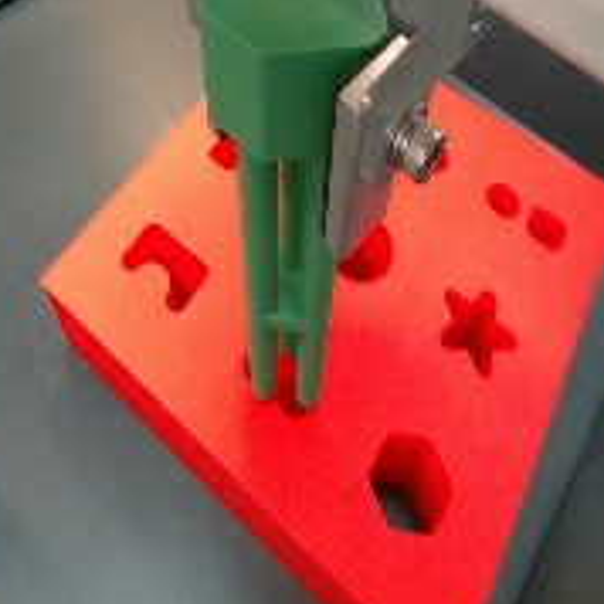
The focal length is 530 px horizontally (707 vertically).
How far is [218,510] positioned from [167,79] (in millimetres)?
252

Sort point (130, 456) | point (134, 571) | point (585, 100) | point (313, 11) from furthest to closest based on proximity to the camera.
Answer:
point (585, 100)
point (130, 456)
point (134, 571)
point (313, 11)

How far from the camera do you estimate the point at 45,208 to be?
34.0cm

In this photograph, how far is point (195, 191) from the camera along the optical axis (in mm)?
289

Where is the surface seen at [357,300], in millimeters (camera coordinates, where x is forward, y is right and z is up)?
(268, 28, 1)

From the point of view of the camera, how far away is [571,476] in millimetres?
289

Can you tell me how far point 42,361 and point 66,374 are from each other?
0.017 m

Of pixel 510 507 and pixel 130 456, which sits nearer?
pixel 510 507

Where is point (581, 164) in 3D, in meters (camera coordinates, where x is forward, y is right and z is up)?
(0.383, 0.198, 0.074)

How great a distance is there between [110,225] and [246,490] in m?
0.129

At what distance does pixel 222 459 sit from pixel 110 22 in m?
0.322

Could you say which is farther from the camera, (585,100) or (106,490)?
(585,100)

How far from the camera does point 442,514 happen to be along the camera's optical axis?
234 mm

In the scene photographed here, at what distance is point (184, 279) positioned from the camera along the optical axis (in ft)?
0.957

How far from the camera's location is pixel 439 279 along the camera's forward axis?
0.276 meters

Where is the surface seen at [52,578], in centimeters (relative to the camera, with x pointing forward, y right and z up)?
(25.1, -12.0, -10.0)

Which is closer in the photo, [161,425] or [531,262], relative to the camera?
[161,425]

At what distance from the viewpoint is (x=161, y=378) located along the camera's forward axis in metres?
0.242

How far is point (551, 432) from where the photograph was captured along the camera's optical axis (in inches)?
11.76

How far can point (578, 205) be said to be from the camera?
0.999ft

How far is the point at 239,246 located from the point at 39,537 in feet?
0.485

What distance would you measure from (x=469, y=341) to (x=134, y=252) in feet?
0.603

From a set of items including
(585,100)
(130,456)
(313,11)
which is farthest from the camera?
(585,100)
